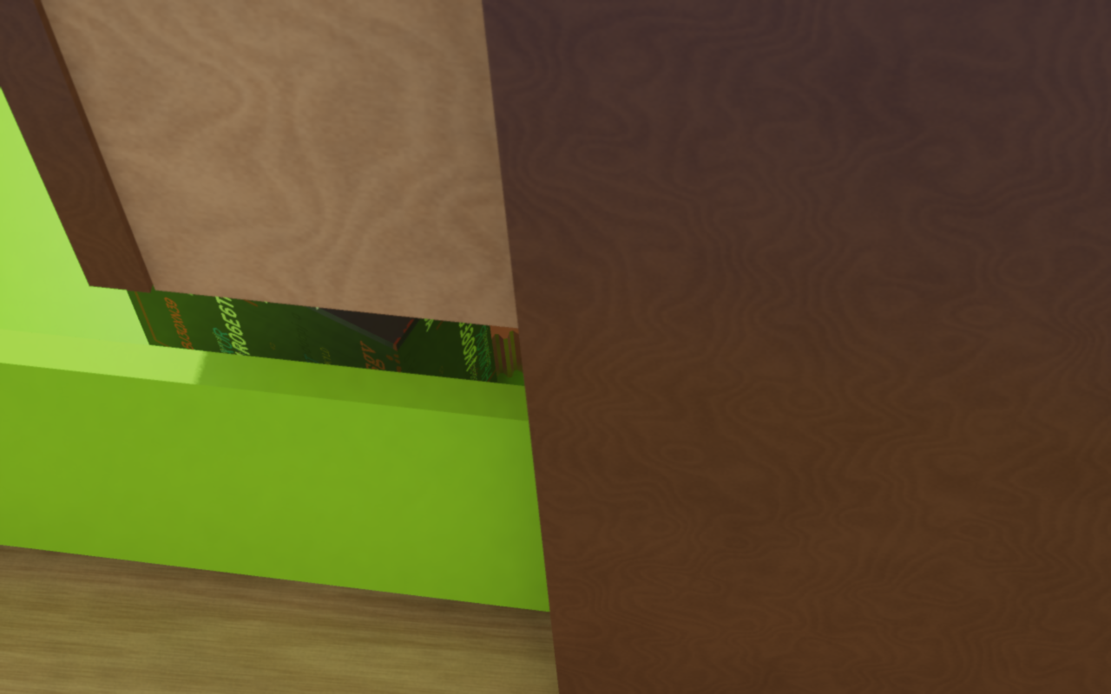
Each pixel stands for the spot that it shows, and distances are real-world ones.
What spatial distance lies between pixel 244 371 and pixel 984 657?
0.17 m

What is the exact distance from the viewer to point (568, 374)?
1.097 ft

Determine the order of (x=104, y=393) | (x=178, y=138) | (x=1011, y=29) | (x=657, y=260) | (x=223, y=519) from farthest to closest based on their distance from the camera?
(x=223, y=519)
(x=104, y=393)
(x=178, y=138)
(x=657, y=260)
(x=1011, y=29)

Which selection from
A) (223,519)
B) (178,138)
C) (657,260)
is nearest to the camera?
(657,260)

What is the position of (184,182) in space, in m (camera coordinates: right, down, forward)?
(-0.064, -0.028, 0.337)

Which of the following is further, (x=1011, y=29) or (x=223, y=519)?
(x=223, y=519)

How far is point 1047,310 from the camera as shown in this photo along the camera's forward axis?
0.30m

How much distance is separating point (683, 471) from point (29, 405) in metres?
0.15

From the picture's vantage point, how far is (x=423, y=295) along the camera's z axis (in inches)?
14.04

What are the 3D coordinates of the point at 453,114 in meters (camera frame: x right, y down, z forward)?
(-0.016, -0.037, 0.309)

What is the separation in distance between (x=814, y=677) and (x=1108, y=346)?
0.15m

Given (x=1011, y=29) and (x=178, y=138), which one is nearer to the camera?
(x=1011, y=29)

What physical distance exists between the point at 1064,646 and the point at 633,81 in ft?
0.62

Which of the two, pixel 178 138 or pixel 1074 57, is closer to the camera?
pixel 1074 57

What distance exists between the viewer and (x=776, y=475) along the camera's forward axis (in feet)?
1.16

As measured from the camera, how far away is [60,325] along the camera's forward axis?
516mm

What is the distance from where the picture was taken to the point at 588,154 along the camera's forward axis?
281 mm

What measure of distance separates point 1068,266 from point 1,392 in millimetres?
234

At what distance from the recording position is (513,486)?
1.366 feet

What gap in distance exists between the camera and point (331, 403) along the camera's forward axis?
0.40m

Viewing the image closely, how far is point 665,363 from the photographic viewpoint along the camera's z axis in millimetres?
326

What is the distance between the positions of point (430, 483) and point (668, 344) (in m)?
0.11

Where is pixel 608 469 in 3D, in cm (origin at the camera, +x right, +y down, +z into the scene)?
(1.0, 2.3, 36.2)
